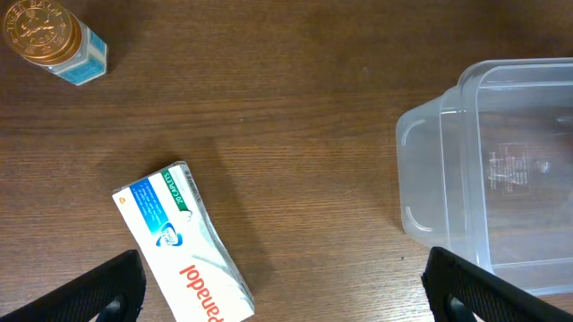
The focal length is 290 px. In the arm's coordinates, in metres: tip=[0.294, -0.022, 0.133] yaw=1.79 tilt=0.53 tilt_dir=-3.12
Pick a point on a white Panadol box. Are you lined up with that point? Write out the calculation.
White Panadol box: pixel (159, 204)
Going straight down, the gripper lands at: (265, 214)
Error right in the image ≈ -0.071 m
Error up in the image ≈ 0.011 m
Image right, in the arm's axes = (cos(yaw), sin(yaw)) = (cos(1.79), sin(1.79)) = (-0.217, 0.976)
Image up, in the arm's axes = (-sin(yaw), cos(yaw)) = (-0.976, -0.217)
Move = error right × image right + error up × image up = -0.071 × (-0.217, 0.976) + 0.011 × (-0.976, -0.217) = (0.005, -0.072) m
Target = tip + move = (0.294, -0.022) + (0.005, -0.072) = (0.299, -0.094) m
Length of the move = √(0.005² + (-0.072)²) = 0.072 m
Lined up (within 0.02 m)? 0.072 ≥ 0.02, so no
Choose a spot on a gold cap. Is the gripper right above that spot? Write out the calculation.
Gold cap: pixel (40, 26)
Going straight down, the gripper lands at: (265, 214)
Error right in the image ≈ -0.140 m
Error up in the image ≈ 0.118 m
Image right, in the arm's axes = (cos(yaw), sin(yaw)) = (cos(1.79), sin(1.79)) = (-0.217, 0.976)
Image up, in the arm's axes = (-sin(yaw), cos(yaw)) = (-0.976, -0.217)
Move = error right × image right + error up × image up = -0.140 × (-0.217, 0.976) + 0.118 × (-0.976, -0.217) = (-0.085, -0.162) m
Target = tip + move = (0.294, -0.022) + (-0.085, -0.162) = (0.209, -0.184) m
Length of the move = √((-0.085)² + (-0.162)²) = 0.183 m
Lined up (within 0.02 m)? 0.183 ≥ 0.02, so no
